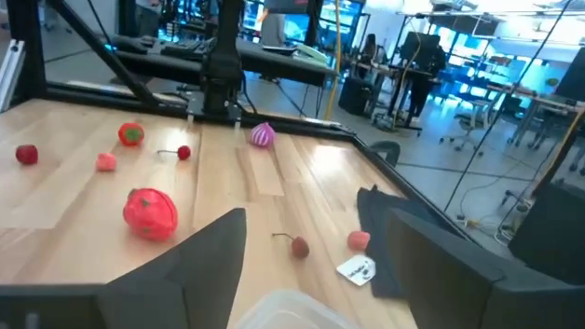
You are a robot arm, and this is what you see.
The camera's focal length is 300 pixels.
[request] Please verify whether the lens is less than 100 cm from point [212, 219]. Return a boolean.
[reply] True
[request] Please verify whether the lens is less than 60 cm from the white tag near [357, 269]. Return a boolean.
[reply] True
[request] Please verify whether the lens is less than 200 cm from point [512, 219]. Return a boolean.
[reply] False
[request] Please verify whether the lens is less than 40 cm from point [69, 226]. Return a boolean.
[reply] True
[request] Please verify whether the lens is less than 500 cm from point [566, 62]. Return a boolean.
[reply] True
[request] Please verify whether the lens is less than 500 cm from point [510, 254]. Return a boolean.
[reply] True
